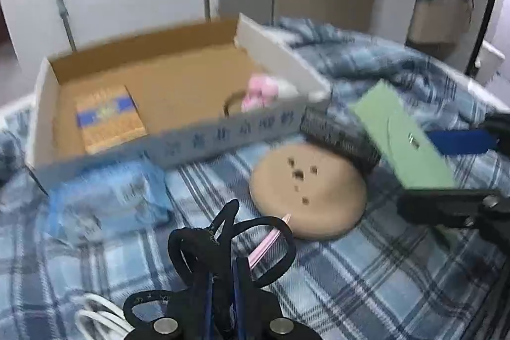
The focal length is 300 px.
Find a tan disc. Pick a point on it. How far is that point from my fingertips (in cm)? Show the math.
Where the fingertips would meet: pixel (221, 267), depth ≈ 13.1 cm
Tan disc: pixel (308, 183), depth ≈ 20.4 cm
Ahead = object depth - fingertip depth = 20.4 - 13.1 = 7.3 cm
Right of the fingertips ≈ 6.0 cm
Down from the fingertips ≈ -3.8 cm
Straight-line distance = √(ahead² + right² + down²) = √(7.3² + 6.0² + (-3.8)²) = 10.2 cm
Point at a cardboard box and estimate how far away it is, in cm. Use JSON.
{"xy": [179, 76], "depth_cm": 32.1}
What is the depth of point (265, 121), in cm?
23.3
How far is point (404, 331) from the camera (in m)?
0.143
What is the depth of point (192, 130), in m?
0.211
